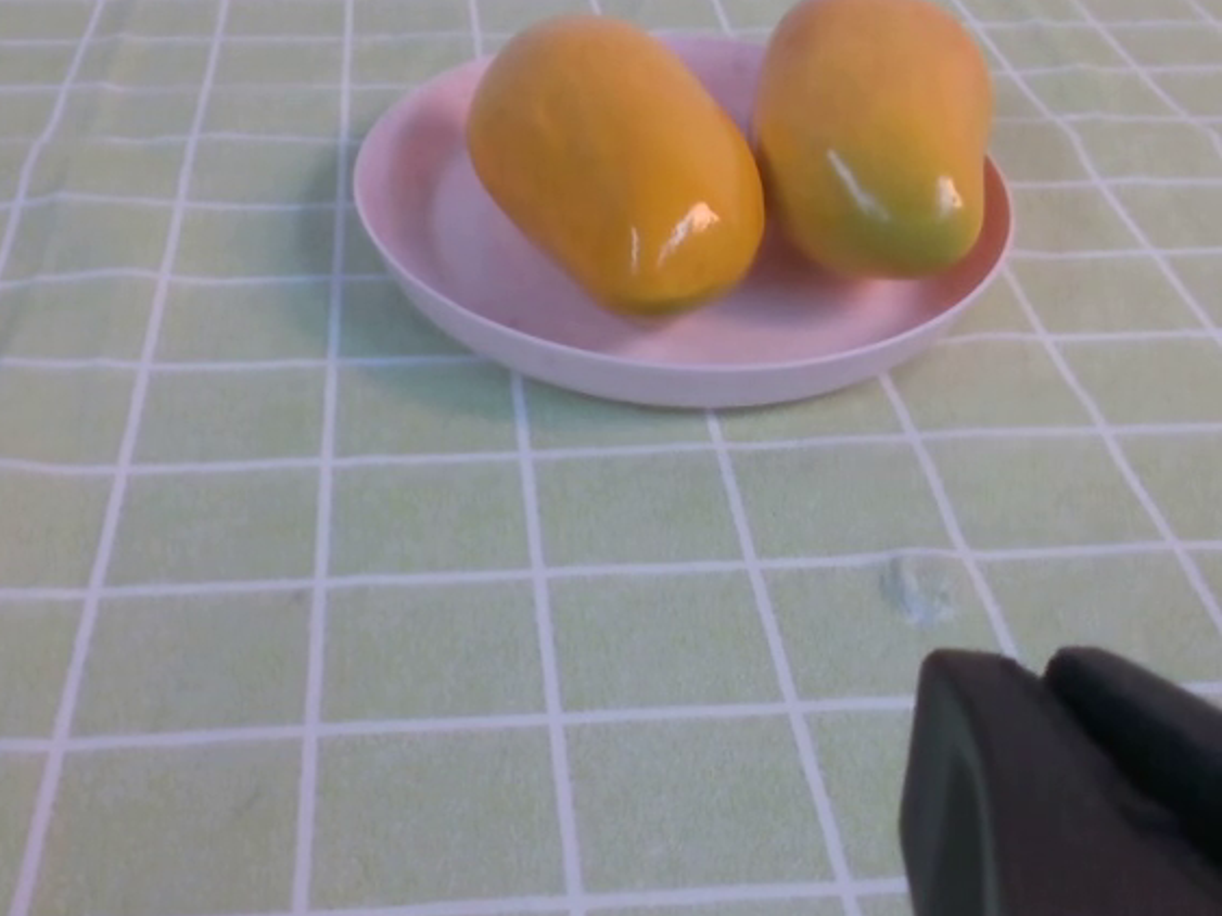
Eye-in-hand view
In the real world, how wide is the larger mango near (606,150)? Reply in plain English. The real width of the larger mango near (606,150) is roughly 6.4 centimeters.
